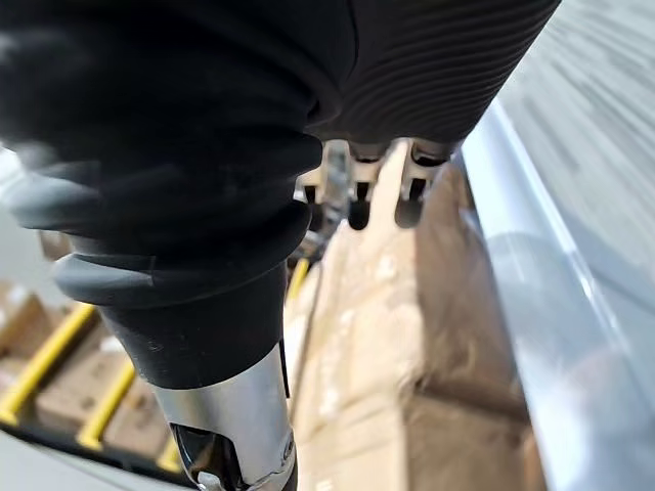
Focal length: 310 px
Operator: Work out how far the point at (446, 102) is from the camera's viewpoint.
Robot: It's about 0.070 m away.
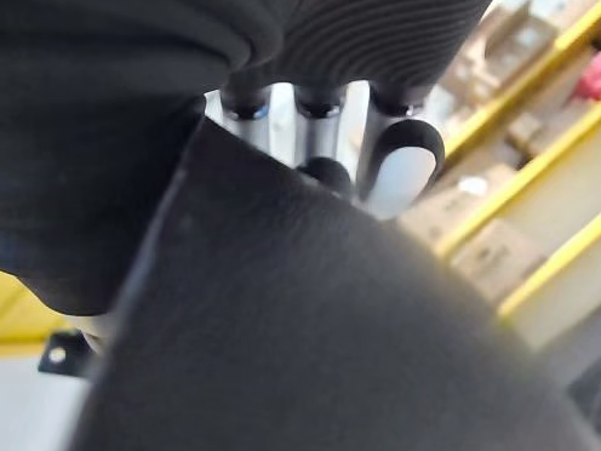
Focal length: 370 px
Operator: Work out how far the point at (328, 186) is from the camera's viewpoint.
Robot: It's about 0.123 m away.
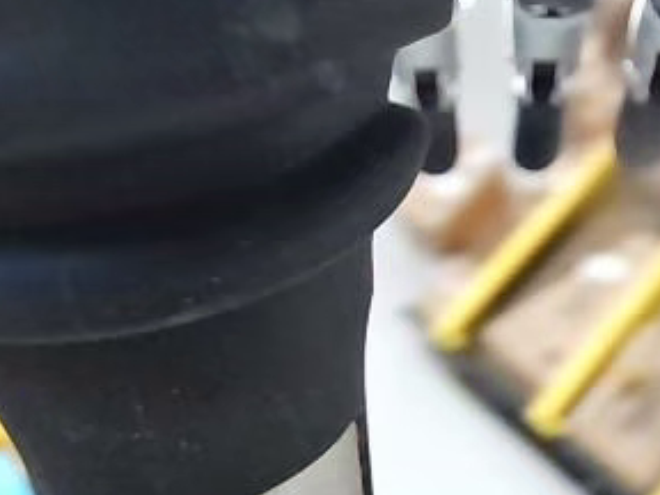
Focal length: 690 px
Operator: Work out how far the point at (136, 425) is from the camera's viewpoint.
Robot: It's about 0.080 m away.
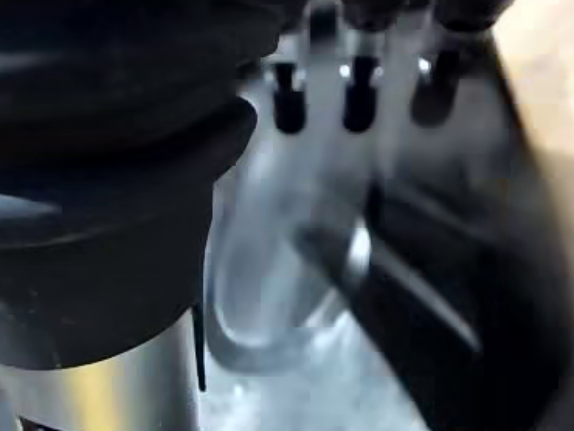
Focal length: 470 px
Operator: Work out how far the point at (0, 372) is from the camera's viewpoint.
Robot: It's about 0.074 m away.
